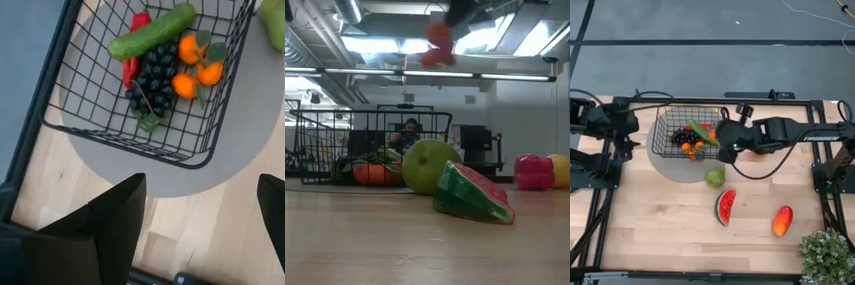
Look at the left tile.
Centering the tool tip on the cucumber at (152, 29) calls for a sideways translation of 4.9 cm left.
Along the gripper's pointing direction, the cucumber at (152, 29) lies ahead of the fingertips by 32.3 cm.
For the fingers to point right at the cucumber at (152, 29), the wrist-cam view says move up.
